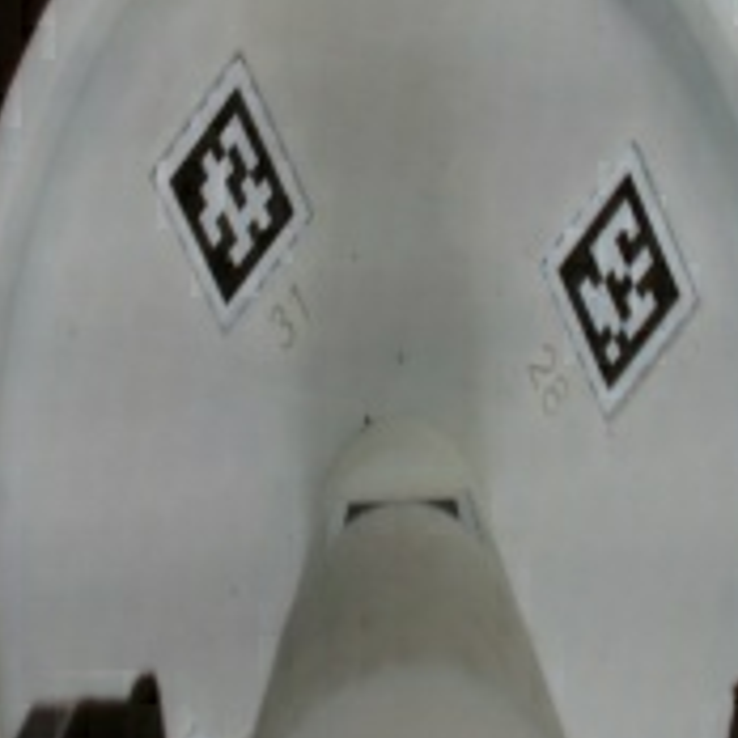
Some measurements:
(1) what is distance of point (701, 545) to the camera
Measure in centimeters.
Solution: 15.3 cm
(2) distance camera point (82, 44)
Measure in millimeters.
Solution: 142 mm
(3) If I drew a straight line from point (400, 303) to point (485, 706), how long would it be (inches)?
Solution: 3.6 in
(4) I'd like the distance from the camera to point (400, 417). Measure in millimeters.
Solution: 154 mm
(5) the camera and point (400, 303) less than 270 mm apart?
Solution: Yes
